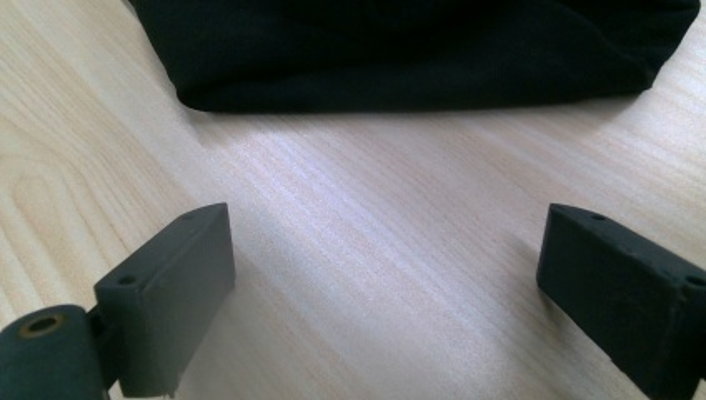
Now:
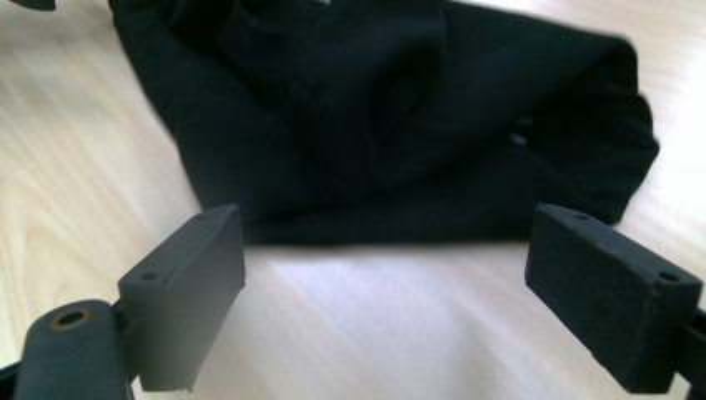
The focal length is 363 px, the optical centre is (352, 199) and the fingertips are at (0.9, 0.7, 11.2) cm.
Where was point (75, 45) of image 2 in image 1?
out of view
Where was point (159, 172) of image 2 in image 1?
[115, 41]
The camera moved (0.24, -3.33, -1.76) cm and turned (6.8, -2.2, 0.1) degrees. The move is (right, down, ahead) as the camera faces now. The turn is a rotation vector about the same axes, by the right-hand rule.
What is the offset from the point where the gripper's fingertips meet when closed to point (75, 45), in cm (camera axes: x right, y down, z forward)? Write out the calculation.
Match in image 1: out of view, so can't triangulate
Depth ≈ 24.1 cm
Right of the camera ≈ -18.6 cm
Down from the camera ≈ -10.3 cm
Offset = (right, down, depth) − fingertips = (-18.6, -10.3, 24.1) − (0.9, 0.7, 11.2) = (-19.5, -11.0, 12.9) cm
Between the fingers? no
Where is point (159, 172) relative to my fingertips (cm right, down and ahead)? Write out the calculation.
Match in image 1: (115, 41)
Lens distortion: small
Without the rotation = (115, 41) rotated by (-6.8, 2.2, -0.1) degrees = (144, 93)
Disparity in y = 93 − 172 = -79 px
Pixels from centre = 93 − 199 = -106 px
Depth = (focal length × move down − pixels from centre × move ahead) / disparity = (363 × (-3.33) − (-106) × (-1.76)) / (-79) = (-1208.79 − 186.56) / (-79) = -1395.35 / (-79) = 17.7 cm
Right of the camera = (x − centre x) × depth / focal length = (159 − 352) × 17.7 / 363 = -9.4 cm
Down from the camera = (y − centre y) × depth / focal length = (172 − 199) × 17.7 / 363 = -1.3 cm
Offset = (right, down, depth) − fingertips = (-9.4, -1.3, 17.7) − (0.9, 0.7, 11.2) = (-10.3, -2.0, 6.5) cm
Between the fingers? no
